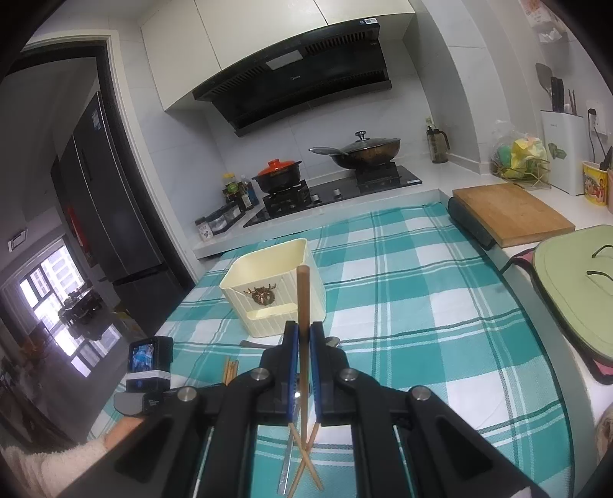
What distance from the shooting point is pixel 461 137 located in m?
0.687

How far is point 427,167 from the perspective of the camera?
0.902 meters

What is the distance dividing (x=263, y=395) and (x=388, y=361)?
0.900 feet

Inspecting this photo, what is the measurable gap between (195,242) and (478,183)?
115.6 centimetres

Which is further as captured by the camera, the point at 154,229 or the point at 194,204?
the point at 194,204

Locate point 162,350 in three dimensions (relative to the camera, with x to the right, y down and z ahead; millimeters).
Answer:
(-181, 111, 251)

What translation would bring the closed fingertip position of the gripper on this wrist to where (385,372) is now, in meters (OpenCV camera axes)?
(0.110, 0.107, 0.149)

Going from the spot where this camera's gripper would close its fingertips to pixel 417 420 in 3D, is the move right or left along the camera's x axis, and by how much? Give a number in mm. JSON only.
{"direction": "right", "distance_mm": 31}

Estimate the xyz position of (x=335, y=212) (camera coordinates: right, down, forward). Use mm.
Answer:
(109, -174, 767)

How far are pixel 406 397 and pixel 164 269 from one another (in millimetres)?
1202

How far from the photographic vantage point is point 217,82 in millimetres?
752

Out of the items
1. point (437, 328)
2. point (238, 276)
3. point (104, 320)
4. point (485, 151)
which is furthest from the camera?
point (104, 320)

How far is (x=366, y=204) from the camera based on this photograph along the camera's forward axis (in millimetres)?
729

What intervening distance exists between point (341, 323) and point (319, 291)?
0.230ft

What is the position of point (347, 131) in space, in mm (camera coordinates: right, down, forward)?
(242, -710, 1092)

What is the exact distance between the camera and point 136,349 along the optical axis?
26.0cm

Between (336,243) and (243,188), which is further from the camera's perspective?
(243,188)

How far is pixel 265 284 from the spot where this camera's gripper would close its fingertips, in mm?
243

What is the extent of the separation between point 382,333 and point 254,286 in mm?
213

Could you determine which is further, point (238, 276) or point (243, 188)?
point (243, 188)

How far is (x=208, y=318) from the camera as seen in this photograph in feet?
1.771

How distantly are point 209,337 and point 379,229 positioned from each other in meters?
0.527

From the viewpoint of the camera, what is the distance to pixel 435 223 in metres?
0.562

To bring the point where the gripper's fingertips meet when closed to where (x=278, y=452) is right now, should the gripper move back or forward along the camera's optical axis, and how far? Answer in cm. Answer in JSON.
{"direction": "forward", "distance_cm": 9.2}

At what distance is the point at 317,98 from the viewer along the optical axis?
0.956 meters

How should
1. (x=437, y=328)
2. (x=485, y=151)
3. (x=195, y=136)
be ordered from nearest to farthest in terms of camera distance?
(x=437, y=328), (x=485, y=151), (x=195, y=136)

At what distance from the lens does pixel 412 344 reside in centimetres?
29.8
